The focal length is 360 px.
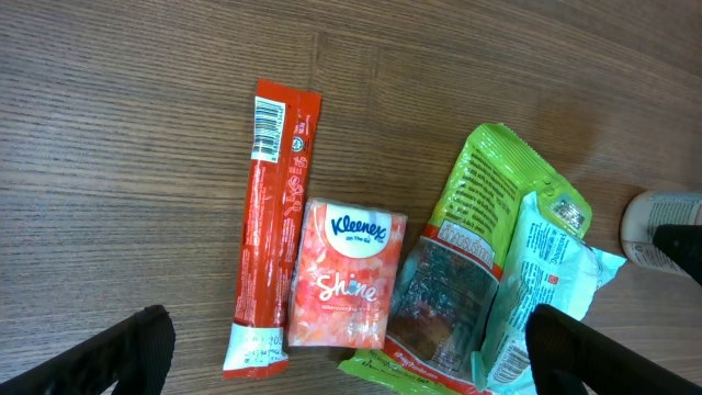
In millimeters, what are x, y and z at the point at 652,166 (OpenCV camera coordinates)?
(266, -29, 312)

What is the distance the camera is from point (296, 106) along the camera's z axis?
0.623ft

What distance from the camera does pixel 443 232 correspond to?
0.21 metres

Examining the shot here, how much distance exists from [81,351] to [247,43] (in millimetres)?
158

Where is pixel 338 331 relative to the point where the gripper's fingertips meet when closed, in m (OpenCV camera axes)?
(-0.006, 0.035, 0.088)

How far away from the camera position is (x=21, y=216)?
15.4 cm

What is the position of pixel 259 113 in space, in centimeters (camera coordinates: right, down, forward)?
(-4.8, -4.3, 18.2)

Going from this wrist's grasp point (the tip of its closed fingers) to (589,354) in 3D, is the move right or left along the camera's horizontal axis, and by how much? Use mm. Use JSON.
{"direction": "right", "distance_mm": 49}

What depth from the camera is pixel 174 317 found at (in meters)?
0.18

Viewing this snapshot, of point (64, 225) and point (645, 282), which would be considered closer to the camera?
point (64, 225)

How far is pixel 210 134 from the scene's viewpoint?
0.587 feet

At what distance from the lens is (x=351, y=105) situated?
0.675 feet

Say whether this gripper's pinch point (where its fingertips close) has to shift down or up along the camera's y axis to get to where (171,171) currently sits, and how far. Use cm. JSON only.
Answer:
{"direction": "up", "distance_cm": 4.7}

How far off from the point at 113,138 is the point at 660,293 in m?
0.45

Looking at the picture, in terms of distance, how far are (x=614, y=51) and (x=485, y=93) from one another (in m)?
0.14

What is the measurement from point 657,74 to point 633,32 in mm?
47

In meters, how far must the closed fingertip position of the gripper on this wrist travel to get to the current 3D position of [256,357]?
0.11

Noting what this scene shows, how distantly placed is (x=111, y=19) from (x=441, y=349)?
238 millimetres

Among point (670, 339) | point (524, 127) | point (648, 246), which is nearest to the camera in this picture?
point (524, 127)

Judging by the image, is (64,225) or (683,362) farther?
(683,362)

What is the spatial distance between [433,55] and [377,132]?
0.206 feet

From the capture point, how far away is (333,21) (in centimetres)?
19.8

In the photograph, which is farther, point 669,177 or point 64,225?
point 669,177

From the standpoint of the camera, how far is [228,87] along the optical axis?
0.593ft

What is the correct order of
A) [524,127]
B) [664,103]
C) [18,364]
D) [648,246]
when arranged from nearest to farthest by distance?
1. [18,364]
2. [524,127]
3. [648,246]
4. [664,103]

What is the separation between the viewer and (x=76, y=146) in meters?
0.16

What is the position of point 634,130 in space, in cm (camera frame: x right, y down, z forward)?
(24.1, -5.8, 30.0)
